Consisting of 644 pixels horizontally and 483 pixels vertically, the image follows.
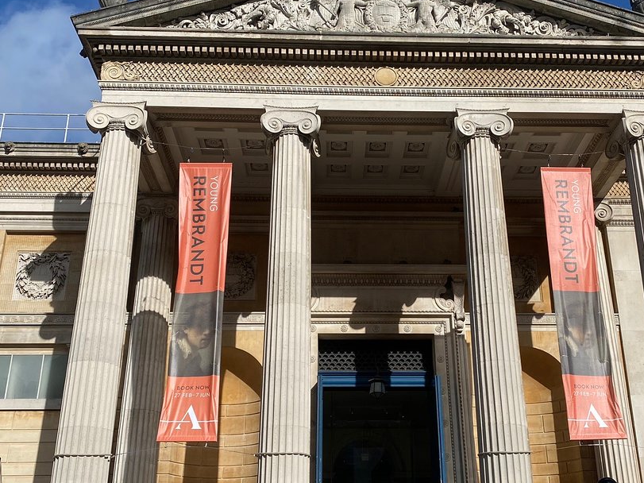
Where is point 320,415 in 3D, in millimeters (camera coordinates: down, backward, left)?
(4298, -18560, 37)

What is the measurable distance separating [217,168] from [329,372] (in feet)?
21.1

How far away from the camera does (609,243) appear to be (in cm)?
1975

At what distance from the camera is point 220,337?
14297 millimetres

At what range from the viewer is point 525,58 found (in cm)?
1686

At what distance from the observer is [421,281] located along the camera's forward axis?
19.8 meters

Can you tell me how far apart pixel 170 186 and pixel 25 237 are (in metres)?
4.74

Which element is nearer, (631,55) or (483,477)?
(483,477)

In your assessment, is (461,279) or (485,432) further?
(461,279)

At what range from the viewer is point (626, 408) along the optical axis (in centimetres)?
1792

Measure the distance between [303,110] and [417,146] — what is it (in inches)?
139

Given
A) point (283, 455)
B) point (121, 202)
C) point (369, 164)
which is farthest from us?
point (369, 164)

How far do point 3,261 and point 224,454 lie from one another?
7952mm

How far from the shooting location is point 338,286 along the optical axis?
19.9 m

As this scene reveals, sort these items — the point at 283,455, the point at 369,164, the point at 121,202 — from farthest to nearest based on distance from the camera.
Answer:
1. the point at 369,164
2. the point at 121,202
3. the point at 283,455

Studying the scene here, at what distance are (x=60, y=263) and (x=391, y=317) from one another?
8.96m

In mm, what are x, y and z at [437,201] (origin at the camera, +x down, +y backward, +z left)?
(-1084, -20523, -3129)

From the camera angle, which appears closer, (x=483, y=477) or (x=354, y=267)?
(x=483, y=477)

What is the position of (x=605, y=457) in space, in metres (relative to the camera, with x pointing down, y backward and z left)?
(4.92, -16.76, -6.47)

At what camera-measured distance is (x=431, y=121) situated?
55.7 feet

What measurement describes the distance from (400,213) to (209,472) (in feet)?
27.3

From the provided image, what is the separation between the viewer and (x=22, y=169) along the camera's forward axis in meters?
21.3

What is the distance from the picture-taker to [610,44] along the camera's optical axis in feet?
54.8
